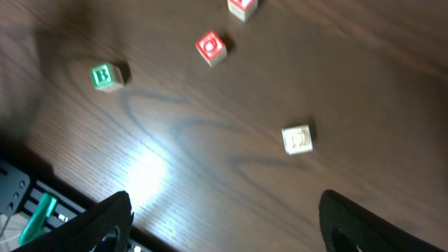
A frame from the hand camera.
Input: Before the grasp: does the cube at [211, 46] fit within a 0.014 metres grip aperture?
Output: No
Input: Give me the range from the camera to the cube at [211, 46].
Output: 0.298 metres
